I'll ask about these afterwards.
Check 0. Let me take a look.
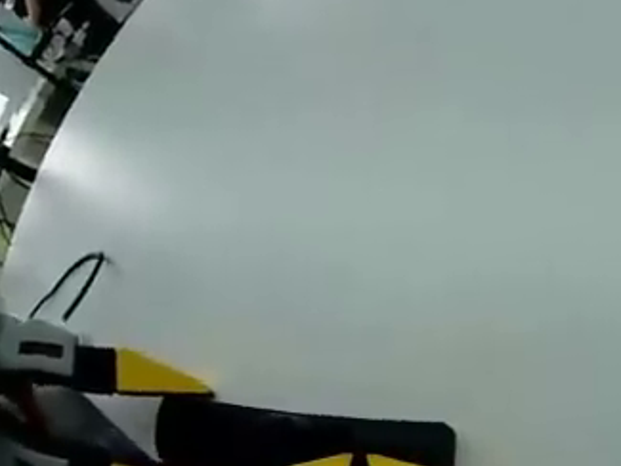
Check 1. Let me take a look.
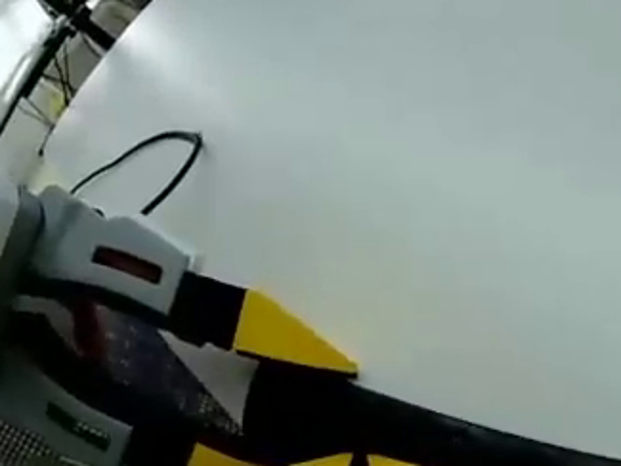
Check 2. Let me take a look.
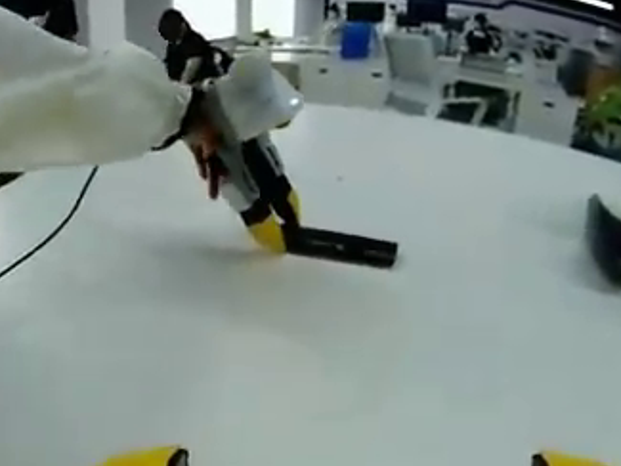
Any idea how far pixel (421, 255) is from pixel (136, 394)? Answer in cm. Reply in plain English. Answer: My estimate is 31.8 centimetres.
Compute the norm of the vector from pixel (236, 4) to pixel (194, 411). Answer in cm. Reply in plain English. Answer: 546.9 centimetres
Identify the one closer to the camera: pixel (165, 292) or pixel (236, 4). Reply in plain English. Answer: The closer one is pixel (165, 292).
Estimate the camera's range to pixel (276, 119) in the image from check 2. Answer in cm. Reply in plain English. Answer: About 35.4 centimetres.
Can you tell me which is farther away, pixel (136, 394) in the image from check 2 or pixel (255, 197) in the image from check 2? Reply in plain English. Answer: Probably pixel (255, 197) in the image from check 2.
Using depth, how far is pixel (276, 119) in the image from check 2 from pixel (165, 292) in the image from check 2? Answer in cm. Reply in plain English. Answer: They're about 19.6 centimetres apart.
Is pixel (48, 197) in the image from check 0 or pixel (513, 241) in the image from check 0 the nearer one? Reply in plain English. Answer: Pretty sure it's pixel (513, 241) in the image from check 0.
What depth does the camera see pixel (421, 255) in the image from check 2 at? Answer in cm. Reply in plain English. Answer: About 43.1 centimetres from the camera.
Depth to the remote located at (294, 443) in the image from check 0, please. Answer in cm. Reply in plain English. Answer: Depth: 13.9 centimetres.
